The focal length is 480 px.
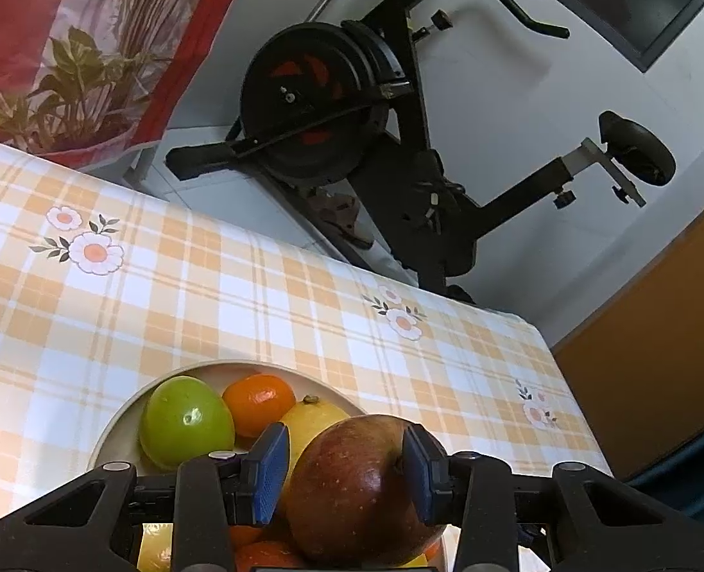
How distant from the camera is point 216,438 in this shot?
0.653ft

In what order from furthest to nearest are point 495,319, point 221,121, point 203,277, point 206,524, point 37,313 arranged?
point 221,121
point 495,319
point 203,277
point 37,313
point 206,524

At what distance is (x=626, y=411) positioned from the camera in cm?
75.9

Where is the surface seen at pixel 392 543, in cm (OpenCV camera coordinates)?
(1.3, 8.1, 13.5)

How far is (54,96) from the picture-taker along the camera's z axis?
0.572 metres

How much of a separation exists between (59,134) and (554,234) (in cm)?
123.4

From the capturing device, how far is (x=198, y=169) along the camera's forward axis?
1.258 meters

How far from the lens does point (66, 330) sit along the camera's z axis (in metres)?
0.231

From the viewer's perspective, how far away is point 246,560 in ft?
0.491

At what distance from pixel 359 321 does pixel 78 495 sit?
32.0cm

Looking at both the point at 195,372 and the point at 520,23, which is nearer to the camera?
the point at 195,372

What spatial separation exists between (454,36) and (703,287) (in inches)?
39.53

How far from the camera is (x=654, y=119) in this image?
1064 mm

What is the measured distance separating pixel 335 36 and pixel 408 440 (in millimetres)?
1213

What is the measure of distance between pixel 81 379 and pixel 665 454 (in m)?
0.934

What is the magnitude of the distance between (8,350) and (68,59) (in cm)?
54.6

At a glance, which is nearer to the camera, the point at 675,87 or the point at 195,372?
the point at 195,372

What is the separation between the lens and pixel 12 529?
57 millimetres

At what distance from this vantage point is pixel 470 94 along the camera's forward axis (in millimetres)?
1298

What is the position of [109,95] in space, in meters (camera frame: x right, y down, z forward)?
(-0.395, -0.320, 0.675)

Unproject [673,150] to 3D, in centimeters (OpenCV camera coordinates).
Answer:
(87.7, -38.7, 106.3)

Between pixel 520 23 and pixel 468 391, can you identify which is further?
pixel 520 23

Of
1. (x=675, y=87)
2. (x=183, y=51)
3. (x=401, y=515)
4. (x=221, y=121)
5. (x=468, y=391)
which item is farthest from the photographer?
(x=221, y=121)
